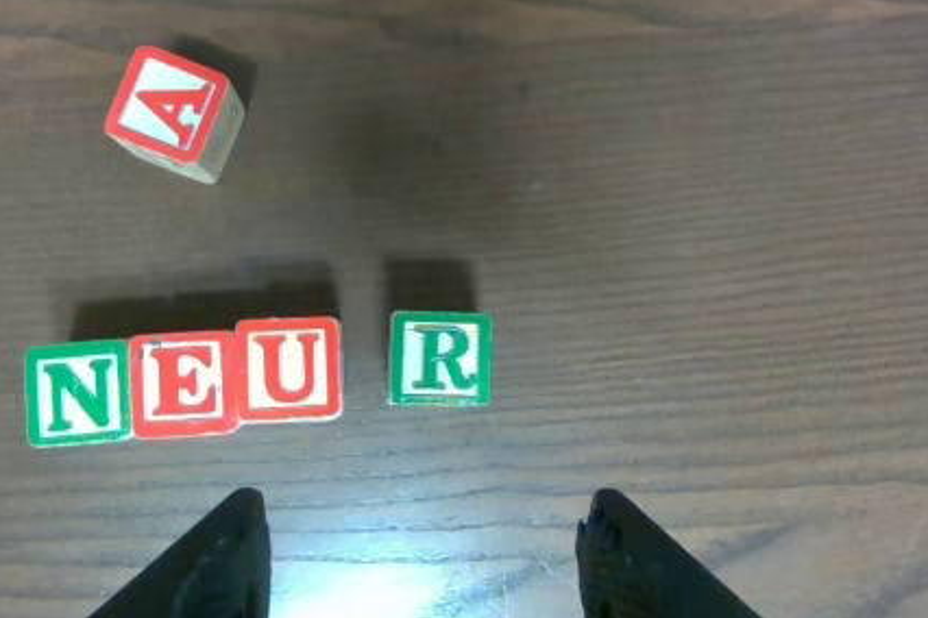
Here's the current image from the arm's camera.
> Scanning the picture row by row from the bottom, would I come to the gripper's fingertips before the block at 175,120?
yes
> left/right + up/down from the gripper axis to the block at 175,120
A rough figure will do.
left: 7 cm, then up: 2 cm
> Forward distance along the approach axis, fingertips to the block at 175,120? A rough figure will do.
about 14 cm
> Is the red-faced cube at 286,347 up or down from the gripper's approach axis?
down
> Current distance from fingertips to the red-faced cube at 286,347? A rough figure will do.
about 12 cm
